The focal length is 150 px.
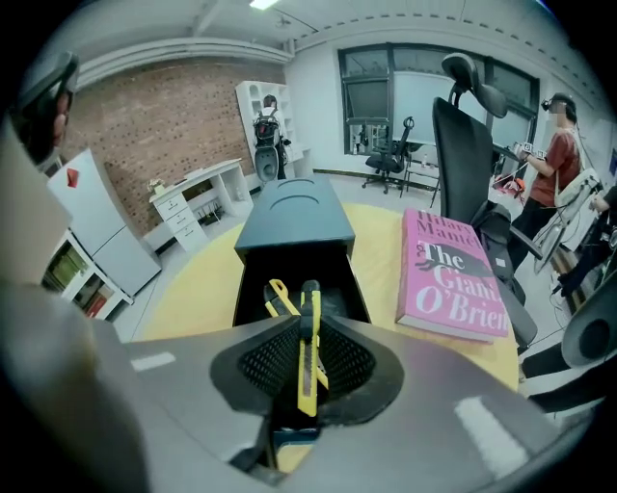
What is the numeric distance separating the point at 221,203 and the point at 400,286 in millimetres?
2510

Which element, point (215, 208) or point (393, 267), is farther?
point (215, 208)

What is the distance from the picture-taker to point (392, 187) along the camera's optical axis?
2215mm

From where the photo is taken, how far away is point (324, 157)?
112.79 inches

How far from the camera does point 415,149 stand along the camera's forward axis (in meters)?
2.057

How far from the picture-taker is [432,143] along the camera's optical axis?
1796mm

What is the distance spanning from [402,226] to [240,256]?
0.295 metres

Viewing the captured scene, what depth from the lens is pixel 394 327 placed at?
14.5cm

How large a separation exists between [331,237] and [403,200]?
87.55 inches

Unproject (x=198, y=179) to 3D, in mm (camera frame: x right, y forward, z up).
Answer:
(-1290, 1331, 738)

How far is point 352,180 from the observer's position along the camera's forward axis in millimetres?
2578

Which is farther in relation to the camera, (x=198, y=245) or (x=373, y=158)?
(x=373, y=158)

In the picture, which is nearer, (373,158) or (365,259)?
(365,259)

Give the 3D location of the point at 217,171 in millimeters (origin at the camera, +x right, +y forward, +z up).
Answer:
(-1144, 1485, 884)

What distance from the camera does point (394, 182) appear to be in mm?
2223

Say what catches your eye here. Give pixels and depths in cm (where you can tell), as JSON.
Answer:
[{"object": "dark box", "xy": [293, 226], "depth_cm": 19.1}, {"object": "yellow utility knife", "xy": [307, 386]}]

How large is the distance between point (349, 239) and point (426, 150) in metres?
2.431

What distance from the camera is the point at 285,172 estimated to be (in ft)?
7.532
